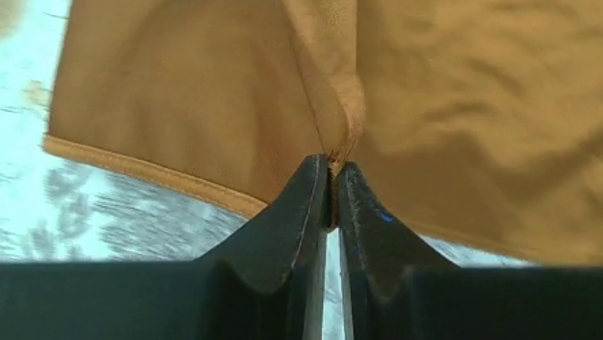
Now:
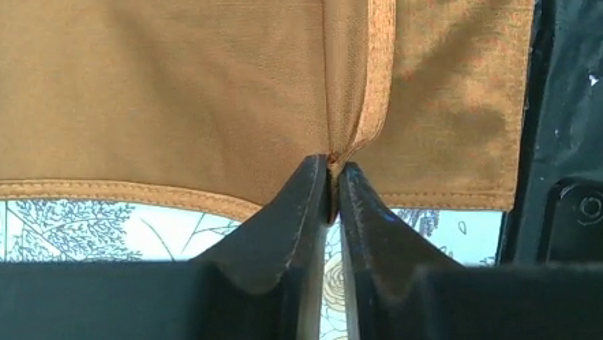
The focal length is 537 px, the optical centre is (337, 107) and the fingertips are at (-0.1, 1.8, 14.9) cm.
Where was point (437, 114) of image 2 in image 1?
[577, 190]
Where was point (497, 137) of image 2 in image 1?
out of view
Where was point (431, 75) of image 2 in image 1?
[580, 157]
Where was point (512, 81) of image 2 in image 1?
out of view
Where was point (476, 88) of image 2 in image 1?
out of view
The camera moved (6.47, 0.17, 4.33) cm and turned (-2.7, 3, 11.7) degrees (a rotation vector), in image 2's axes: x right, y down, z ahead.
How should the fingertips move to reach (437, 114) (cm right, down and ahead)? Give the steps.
In image 1: (577, 190)
Lens distortion: small
Without the rotation = (577, 190) rotated by (2.7, -3, -11.7) degrees = (552, 117)
Shift in x = 552 − 437 = 115 px
Pixels from centre = 552 − 337 = 215 px
Depth = (focal length × move right − pixels from centre × move ahead) ÷ shift = (537 × 6.47 − 215 × 4.33) ÷ 115 = (3474.39 − 930.95) ÷ 115 = 2543.44 ÷ 115 = 22.1 cm
Right of the camera = (x − centre x) × depth ÷ focal length = (437 − 337) × 22.1 ÷ 537 = 4.1 cm
Down from the camera = (y − centre y) × depth ÷ focal length = (114 − 107) × 22.1 ÷ 537 = 0.3 cm
Offset = (right, down, depth) − fingertips = (4.1, 0.3, 22.1) − (-0.1, 1.8, 14.9) = (4.2, -1.5, 7.2) cm
Between the fingers? no
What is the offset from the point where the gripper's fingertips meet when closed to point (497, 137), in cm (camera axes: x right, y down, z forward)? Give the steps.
In image 1: out of view, so can't triangulate
Depth ≈ 21.7 cm
Right of the camera = (x − centre x) × depth ÷ focal length = (497 − 337) × 21.7 ÷ 537 = 6.5 cm
Down from the camera = (y − centre y) × depth ÷ focal length = (137 − 107) × 21.7 ÷ 537 = 1.2 cm
Offset = (right, down, depth) − fingertips = (6.5, 1.2, 21.7) − (-0.1, 1.8, 14.9) = (6.6, -0.6, 6.8) cm
Between the fingers? no
